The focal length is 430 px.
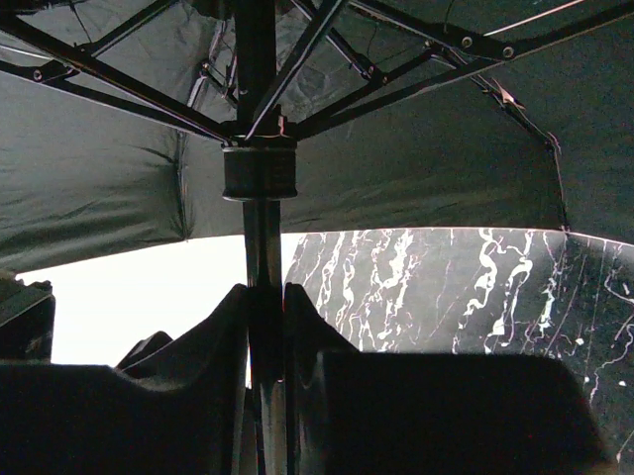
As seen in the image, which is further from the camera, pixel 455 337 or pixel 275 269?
pixel 455 337

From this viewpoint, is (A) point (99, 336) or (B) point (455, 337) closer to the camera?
(B) point (455, 337)

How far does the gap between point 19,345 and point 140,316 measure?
57.2cm

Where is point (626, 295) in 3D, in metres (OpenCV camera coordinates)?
(0.292, 0.055, 0.421)

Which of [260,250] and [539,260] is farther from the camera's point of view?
[539,260]

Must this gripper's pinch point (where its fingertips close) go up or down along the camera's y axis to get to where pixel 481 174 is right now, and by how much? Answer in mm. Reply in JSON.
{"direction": "up", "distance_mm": 77}

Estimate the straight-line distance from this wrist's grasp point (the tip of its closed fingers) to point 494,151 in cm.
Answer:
32.1

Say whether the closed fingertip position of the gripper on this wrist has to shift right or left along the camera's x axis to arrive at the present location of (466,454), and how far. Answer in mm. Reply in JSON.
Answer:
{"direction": "right", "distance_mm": 28}

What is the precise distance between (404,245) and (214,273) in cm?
34.8

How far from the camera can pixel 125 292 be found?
2.221ft

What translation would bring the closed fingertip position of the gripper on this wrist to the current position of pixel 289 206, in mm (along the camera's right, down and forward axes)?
(-5, -45, 207)

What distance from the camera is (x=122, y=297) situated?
2.210 ft

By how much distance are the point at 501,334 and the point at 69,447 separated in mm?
515

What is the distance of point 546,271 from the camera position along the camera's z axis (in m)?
0.48

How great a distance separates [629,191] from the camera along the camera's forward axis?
1.266 feet

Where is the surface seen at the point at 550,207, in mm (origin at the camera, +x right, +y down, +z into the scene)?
(233, -30, 444)

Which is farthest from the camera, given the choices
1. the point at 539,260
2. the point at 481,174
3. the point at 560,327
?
the point at 539,260

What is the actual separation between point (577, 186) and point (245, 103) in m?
0.42

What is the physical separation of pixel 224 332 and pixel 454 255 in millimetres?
520

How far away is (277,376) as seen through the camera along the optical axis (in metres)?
0.13

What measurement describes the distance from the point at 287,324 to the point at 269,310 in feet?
0.07

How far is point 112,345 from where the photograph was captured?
66.1 cm

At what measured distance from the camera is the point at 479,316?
1.684 feet

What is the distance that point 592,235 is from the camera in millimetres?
439

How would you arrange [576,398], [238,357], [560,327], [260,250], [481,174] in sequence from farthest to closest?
[560,327] → [481,174] → [260,250] → [238,357] → [576,398]

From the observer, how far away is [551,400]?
33 mm

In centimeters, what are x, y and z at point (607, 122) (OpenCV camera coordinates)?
(24.3, -9.7, 37.4)
